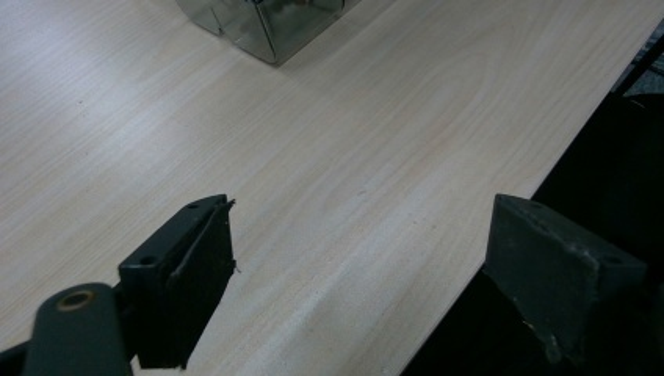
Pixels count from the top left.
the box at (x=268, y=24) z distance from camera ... 7.8 inches
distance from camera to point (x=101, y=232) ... 6.9 inches
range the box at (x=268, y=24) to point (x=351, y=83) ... 2.4 inches
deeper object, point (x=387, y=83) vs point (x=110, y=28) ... Point (x=110, y=28)
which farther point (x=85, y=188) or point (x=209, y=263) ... Point (x=85, y=188)
